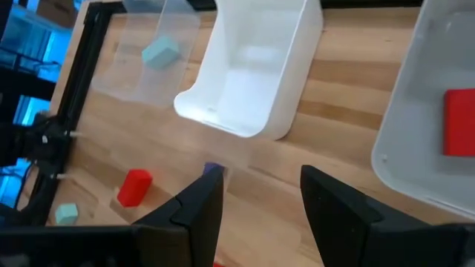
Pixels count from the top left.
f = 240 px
The hand-frame displacement from the fingertips to the blue block located at (160, 54) is 15.2cm left, 3.9cm up and 34.1cm forward.
In the gripper's forward direction, the gap from the tips to the red block located at (137, 182) measures 25.2cm.
The along-axis distance from the fingertips to the white bin located at (241, 99) works out to 25.2cm.
The left/right gap between the gripper fingers and the red block located at (137, 182) measures 18.7cm left.
Measured sideways from the fingers, the position of the white bin located at (241, 99) is 1.2cm left.
